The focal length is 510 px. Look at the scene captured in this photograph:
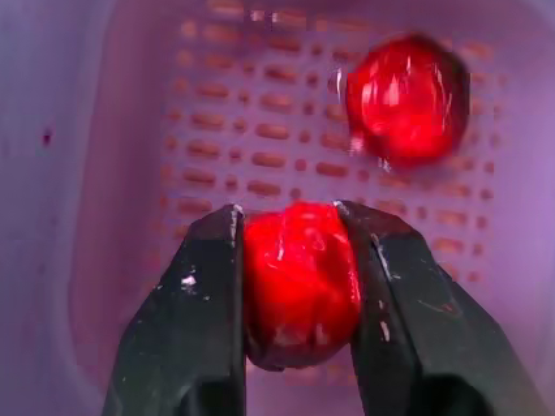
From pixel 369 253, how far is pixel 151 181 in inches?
3.18

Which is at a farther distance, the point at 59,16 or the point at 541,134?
the point at 541,134

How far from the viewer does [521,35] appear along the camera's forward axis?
0.137 m

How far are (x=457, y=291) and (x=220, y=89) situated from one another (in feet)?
0.300

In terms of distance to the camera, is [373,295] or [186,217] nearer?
[373,295]

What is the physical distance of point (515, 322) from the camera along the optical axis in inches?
5.81

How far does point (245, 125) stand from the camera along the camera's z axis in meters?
0.142

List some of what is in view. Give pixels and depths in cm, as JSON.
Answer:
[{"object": "purple colander", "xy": [76, 257], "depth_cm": 13.4}, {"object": "loose cherry", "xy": [405, 99], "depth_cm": 13.8}]

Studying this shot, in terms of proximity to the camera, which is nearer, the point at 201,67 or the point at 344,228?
the point at 344,228

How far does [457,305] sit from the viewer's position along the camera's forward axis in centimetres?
6.7

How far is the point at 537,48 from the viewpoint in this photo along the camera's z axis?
0.452 feet

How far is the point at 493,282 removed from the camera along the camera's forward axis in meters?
0.149

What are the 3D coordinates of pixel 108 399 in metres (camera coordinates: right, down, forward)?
(-0.019, 0.022, 0.058)

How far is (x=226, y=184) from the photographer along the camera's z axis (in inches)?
5.61

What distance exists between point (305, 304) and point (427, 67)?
88 mm

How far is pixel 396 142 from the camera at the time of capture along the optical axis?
5.53 inches

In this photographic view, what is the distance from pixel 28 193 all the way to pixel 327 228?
65 millimetres

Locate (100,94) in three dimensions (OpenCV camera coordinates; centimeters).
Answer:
(-4.7, -3.0, 13.2)
